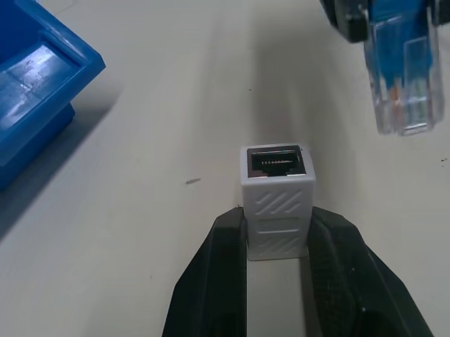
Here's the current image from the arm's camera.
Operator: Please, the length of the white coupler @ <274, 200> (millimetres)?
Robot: 37 mm
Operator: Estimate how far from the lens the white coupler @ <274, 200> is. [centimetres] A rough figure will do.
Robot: 9 cm
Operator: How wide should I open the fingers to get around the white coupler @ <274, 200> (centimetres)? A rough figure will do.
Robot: 2 cm
